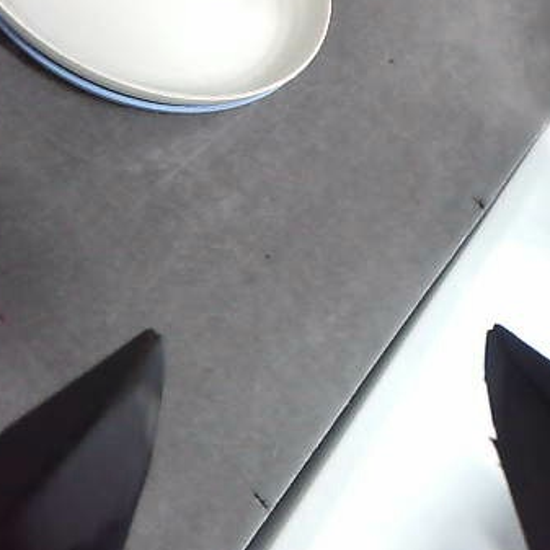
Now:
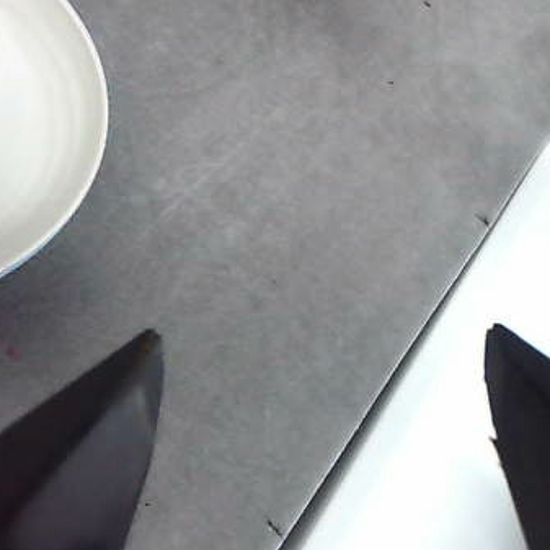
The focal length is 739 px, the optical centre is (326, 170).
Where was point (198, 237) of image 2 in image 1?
[193, 209]
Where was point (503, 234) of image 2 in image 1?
[499, 220]
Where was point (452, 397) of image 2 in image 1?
[442, 377]
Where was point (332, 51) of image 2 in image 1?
[333, 27]
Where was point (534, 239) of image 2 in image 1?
[529, 223]
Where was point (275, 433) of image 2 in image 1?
[264, 406]
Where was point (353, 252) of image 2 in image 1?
[348, 229]
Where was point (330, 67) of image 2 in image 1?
[331, 43]
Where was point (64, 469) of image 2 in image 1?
on the gripper
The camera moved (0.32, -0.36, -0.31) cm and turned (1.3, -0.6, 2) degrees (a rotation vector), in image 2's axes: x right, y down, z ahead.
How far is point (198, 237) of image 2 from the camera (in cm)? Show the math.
Match in image 1: (193, 209)
Lens distortion: small
Without the rotation = (193, 209) rotated by (-1.3, 0.6, -2) degrees = (203, 230)
Parallax in y = 230 - 237 = -7 px, too small to triangulate
Estimated depth ~ 37.9 cm
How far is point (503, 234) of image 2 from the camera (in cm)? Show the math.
Match in image 1: (499, 220)
Lens distortion: small
Without the rotation = (499, 220) rotated by (-1.3, 0.6, -2) degrees = (509, 231)
Parallax in x = 509 - 503 = 6 px, too small to triangulate
Estimated depth ~ 46.9 cm
